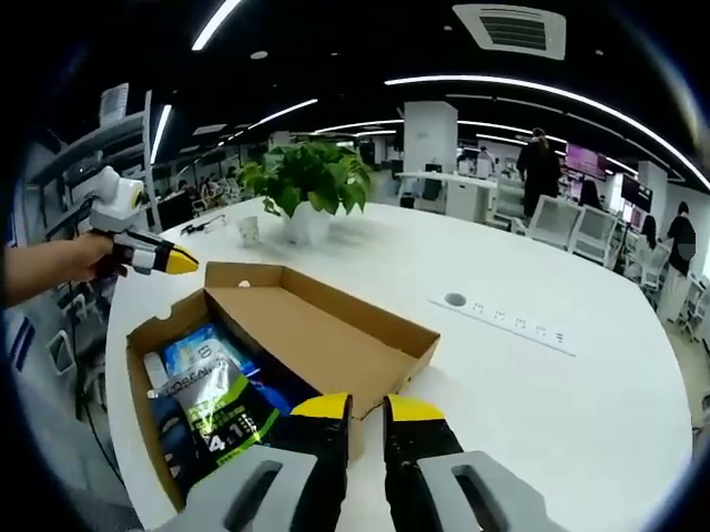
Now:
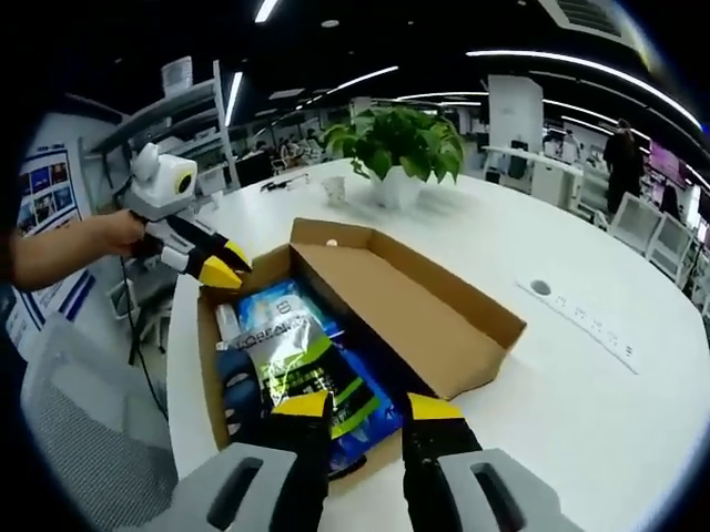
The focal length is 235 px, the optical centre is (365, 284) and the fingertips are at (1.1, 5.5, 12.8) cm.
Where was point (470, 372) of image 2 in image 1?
[383, 390]
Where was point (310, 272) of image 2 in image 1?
[224, 315]
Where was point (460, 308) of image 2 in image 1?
[372, 331]
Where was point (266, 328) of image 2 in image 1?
[190, 373]
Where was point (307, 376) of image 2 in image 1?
[231, 414]
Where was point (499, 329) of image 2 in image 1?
[412, 344]
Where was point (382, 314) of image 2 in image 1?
[291, 348]
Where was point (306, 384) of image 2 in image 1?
[231, 421]
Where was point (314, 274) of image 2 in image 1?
[228, 316]
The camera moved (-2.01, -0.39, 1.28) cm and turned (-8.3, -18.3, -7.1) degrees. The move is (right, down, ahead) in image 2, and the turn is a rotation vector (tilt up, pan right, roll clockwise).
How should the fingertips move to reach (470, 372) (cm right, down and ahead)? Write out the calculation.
In image 1: (383, 390)
Lens distortion: too large to triangulate
Estimated depth ≈ 17.0 cm
Right of the camera ≈ 8.7 cm
Down from the camera ≈ 7.3 cm
From the fingertips = (right, down, depth) - fingertips = (8.7, 7.3, 17.0) - (1.1, 5.5, 12.8) = (7.6, 1.8, 4.2) cm
Would closing now pinch that exact spot? no
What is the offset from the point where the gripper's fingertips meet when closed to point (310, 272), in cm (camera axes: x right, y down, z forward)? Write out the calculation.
In image 1: (224, 315)
Lens distortion: too large to triangulate
Estimated depth ≈ 28.3 cm
Right of the camera ≈ -6.8 cm
Down from the camera ≈ -1.6 cm
From the fingertips = (right, down, depth) - fingertips = (-6.8, -1.6, 28.3) - (1.1, 5.5, 12.8) = (-7.9, -7.1, 15.5) cm
Would closing now pinch that exact spot? no
